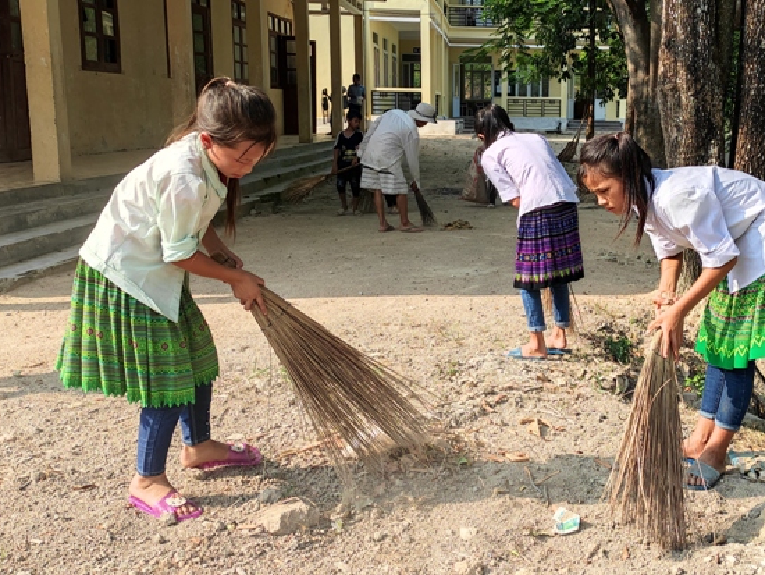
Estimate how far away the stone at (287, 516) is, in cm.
249.8
